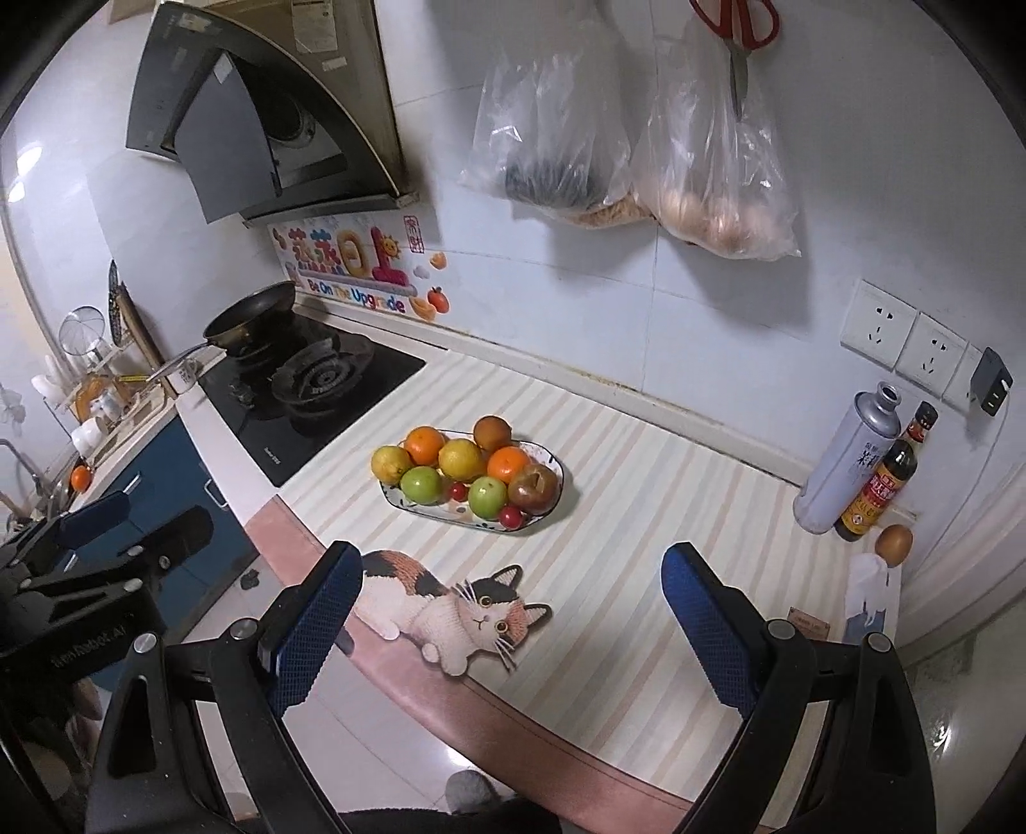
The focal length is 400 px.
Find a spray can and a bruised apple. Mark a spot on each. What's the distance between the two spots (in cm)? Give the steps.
Spray can: at (839, 487), depth: about 38.5 cm
Bruised apple: at (532, 491), depth: about 48.6 cm
Difference across the image: about 40.4 cm
Depth difference = 48.6 - 38.5 = 10.1 cm
Straight-line distance = sqrt(difference across the image^2 + depth difference^2) = sqrt(40.4^2 + 10.1^2) = 41.6 cm
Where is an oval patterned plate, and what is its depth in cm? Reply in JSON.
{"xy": [447, 510], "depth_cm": 55.2}
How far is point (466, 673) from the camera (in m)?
0.399
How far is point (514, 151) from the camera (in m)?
0.344
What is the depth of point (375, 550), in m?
0.527
